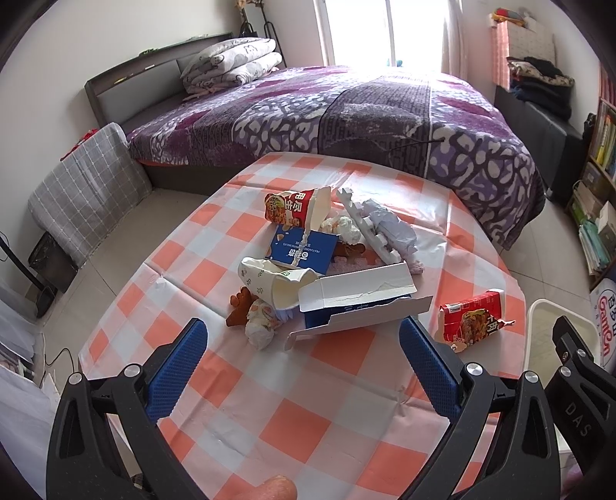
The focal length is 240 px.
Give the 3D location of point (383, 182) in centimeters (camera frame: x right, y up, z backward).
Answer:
(15.1, 13.6, -41.3)

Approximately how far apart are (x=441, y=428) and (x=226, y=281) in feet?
1.074

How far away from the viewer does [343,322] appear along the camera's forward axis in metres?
0.213

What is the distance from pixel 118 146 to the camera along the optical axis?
870 millimetres

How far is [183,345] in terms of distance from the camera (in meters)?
0.084

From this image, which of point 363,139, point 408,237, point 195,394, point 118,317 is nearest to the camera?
point 195,394

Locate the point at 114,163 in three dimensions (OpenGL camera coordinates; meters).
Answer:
(-0.999, 0.482, -0.889)

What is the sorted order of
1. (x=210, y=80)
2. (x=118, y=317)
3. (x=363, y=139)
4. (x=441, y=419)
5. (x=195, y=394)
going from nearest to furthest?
1. (x=441, y=419)
2. (x=195, y=394)
3. (x=118, y=317)
4. (x=363, y=139)
5. (x=210, y=80)

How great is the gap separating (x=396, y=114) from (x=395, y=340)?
1.571 feet

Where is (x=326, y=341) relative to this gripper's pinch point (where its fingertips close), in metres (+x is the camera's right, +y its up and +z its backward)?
(0.026, -0.061, -0.119)

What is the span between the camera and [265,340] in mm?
240

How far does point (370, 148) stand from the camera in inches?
18.56

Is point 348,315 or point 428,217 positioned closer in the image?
point 348,315

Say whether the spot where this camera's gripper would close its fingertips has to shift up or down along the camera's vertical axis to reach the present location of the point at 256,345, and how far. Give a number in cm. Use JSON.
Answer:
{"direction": "down", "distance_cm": 6.3}

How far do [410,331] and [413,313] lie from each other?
5.28 inches

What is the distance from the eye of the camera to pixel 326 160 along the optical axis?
49.5 centimetres

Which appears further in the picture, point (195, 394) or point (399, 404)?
point (195, 394)

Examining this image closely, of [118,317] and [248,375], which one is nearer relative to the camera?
[248,375]

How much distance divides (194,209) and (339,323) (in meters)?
0.916

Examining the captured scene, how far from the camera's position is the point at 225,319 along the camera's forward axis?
284 mm

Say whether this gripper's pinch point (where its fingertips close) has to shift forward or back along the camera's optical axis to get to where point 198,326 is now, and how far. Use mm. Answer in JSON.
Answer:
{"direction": "back", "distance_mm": 31}

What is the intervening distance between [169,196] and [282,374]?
1.150 m

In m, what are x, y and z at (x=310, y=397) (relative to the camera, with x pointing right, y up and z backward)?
(0.008, -0.146, -0.210)

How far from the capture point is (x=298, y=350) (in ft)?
0.812

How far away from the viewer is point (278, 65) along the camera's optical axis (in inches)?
80.60

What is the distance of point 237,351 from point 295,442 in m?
0.125

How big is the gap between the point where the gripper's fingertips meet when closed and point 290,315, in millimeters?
140
